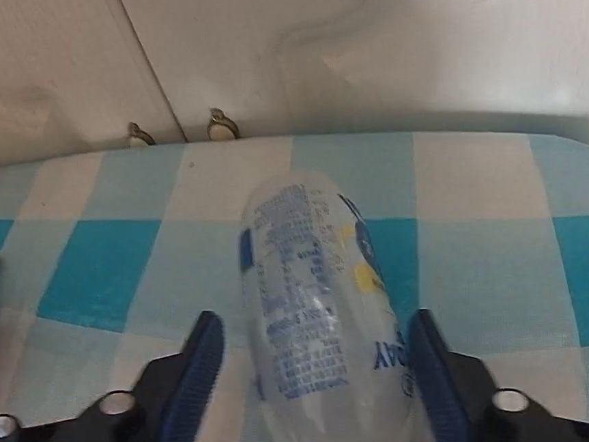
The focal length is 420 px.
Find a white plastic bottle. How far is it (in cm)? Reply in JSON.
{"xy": [334, 383], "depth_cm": 9.3}
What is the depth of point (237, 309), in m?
0.143
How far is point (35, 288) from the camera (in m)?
0.161
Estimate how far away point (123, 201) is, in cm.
18.5
